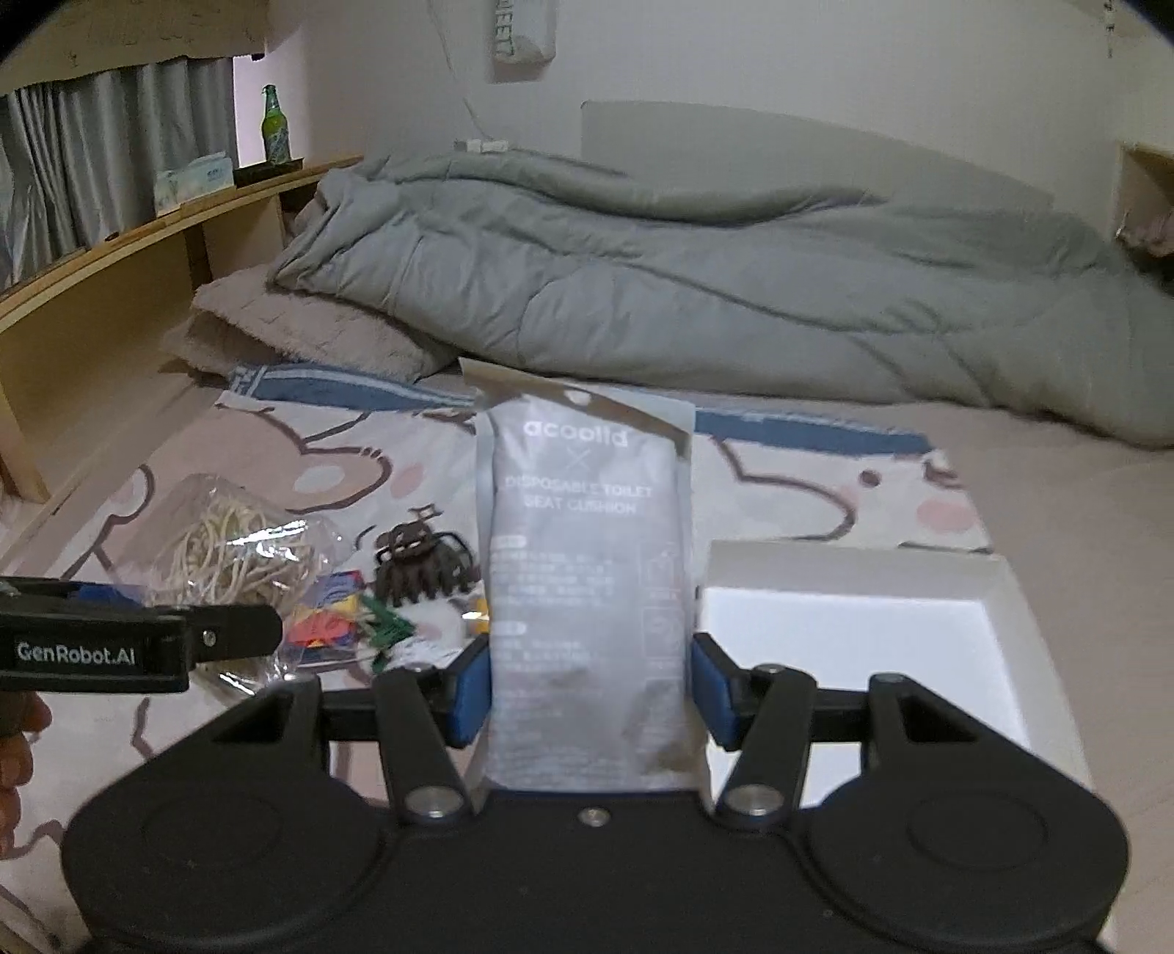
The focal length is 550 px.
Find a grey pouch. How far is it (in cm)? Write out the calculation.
Location: (585, 521)
Edges: (485, 578), (689, 571)
Apparent size = sqrt((689 - 485)^2 + (578 - 571)^2) = 204 px
Real size: about 4.9 cm
Depth = focal length * real size / apparent size = 550 * 4.9 / 204 = 13.2 cm
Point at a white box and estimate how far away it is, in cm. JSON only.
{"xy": [841, 614], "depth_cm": 39.7}
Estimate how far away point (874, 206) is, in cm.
83.7
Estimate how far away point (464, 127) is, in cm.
100.1
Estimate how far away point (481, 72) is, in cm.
91.0
